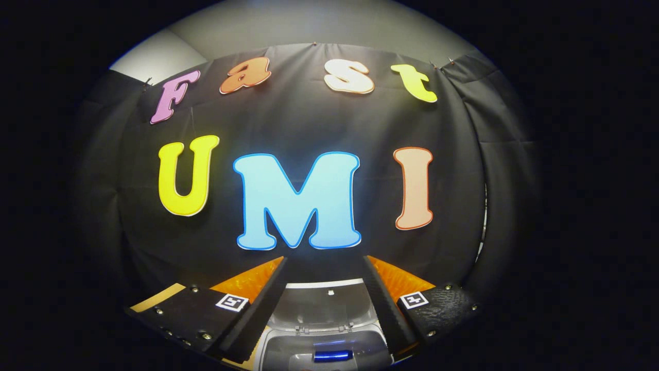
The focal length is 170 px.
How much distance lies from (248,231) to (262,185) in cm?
15.2

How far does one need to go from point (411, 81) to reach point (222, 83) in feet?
2.531

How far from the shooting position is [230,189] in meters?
0.414

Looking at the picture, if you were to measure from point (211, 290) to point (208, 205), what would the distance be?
0.442m

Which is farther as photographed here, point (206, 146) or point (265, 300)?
point (206, 146)

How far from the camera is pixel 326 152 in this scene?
444 mm

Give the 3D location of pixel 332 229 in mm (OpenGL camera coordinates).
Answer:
(19, -123, -436)

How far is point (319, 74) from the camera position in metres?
0.453

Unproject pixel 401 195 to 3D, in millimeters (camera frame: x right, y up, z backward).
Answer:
(230, -20, -462)

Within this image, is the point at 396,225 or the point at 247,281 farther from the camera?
the point at 396,225

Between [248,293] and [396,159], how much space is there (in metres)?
0.499

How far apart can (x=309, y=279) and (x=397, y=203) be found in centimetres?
37.3

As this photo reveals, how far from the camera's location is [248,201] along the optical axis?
0.415 m

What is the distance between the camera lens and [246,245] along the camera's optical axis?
41.2 centimetres

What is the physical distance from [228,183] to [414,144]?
594 mm

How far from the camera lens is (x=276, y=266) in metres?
0.132

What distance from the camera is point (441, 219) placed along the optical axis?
1.556ft

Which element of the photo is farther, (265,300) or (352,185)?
(352,185)

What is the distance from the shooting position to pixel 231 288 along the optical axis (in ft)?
0.259

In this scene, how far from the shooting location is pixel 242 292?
3.04 inches

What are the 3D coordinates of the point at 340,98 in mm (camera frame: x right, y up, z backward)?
(47, 335, -455)
